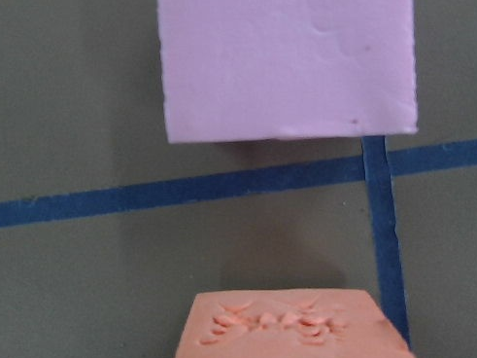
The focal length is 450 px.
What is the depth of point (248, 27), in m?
0.112
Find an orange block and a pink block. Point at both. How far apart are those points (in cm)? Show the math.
Orange block: at (295, 348), depth ≈ 12.2 cm
Pink block: at (286, 28), depth ≈ 11.2 cm
Gap in the image plane ≈ 8.3 cm
Depth gap = 12.2 - 11.2 = 1.0 cm
Straight-line distance = √(gap in the image plane² + depth gap²) = √(8.3² + 1.0²) = 8.4 cm
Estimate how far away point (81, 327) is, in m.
0.177
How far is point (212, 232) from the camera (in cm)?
17.4
